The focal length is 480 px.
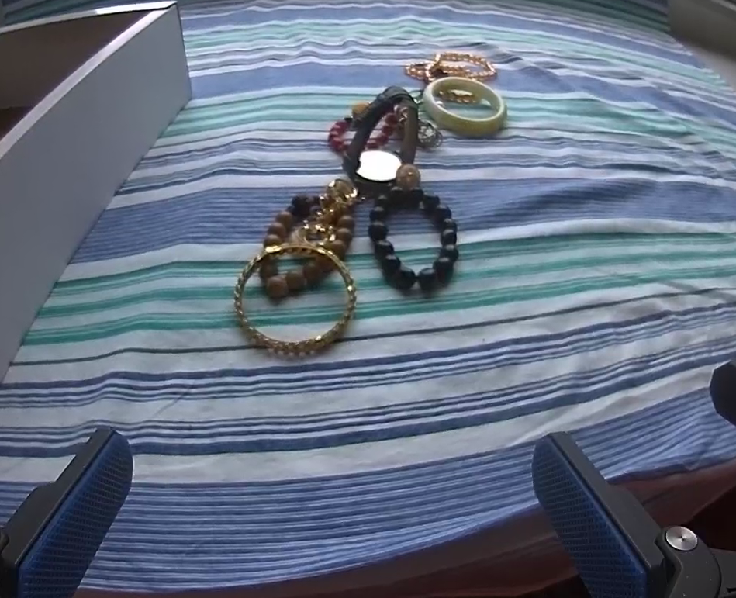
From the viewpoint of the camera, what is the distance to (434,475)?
211 mm

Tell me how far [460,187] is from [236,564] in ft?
0.926

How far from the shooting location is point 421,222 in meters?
0.314

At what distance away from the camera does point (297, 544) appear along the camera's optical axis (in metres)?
0.187

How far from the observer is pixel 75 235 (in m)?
0.274

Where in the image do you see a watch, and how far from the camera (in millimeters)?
[378, 166], 334 millimeters

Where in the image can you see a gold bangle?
[295, 299]

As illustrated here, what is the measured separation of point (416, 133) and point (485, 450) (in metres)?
0.212

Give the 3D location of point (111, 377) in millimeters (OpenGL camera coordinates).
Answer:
(-134, -42, -224)

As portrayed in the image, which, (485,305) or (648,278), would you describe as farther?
(648,278)

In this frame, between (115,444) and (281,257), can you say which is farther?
(281,257)

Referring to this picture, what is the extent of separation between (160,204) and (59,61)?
9.09 inches

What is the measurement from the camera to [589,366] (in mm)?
254

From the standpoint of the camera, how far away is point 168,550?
17.6cm

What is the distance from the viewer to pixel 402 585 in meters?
0.185

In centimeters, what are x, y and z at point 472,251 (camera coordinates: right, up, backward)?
(6.7, 3.0, -30.0)

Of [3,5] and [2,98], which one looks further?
[3,5]

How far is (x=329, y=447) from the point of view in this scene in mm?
216

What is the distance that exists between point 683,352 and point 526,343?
0.121m
